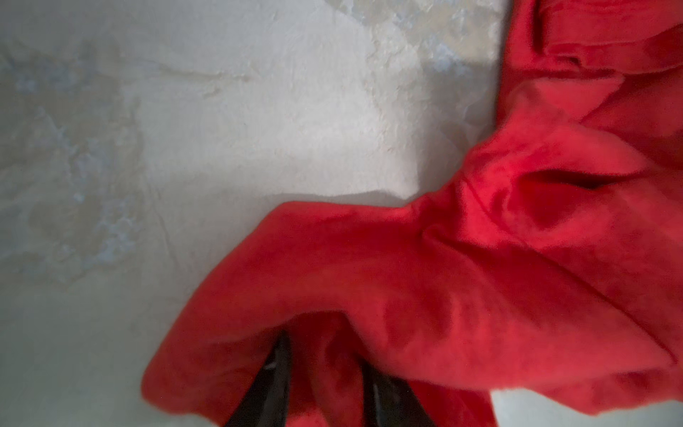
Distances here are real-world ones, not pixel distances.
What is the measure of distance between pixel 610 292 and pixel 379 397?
9.1cm

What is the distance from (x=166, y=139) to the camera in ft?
0.312

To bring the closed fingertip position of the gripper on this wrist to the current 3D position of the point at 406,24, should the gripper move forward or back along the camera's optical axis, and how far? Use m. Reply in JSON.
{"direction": "forward", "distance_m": 0.022}

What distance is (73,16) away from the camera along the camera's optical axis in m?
0.090

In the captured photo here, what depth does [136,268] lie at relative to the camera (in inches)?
3.60

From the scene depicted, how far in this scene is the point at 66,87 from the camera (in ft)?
0.293

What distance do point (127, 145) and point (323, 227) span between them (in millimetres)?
82

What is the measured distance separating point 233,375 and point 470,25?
0.185 m

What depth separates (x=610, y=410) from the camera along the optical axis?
0.324 ft

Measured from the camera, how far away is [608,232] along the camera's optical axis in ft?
0.281

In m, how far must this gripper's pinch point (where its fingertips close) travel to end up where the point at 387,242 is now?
0.045

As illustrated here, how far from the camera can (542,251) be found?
92 millimetres

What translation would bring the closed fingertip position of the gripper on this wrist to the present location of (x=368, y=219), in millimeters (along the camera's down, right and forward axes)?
(-46, 17, 8)

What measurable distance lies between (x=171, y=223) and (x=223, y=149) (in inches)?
1.35

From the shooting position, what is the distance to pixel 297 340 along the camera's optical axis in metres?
0.085

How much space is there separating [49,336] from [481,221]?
0.544 feet

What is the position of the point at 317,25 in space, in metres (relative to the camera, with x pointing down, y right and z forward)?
(-0.077, -0.006, 0.108)

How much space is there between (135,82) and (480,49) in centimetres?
16.1

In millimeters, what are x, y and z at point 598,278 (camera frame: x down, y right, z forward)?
(24, 97, 86)

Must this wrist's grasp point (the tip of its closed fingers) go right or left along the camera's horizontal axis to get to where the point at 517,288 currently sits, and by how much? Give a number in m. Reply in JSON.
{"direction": "right", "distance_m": 0.070}

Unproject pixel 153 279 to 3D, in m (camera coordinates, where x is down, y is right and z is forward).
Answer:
(0.026, -0.068, 0.092)

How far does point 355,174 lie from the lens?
0.108 metres
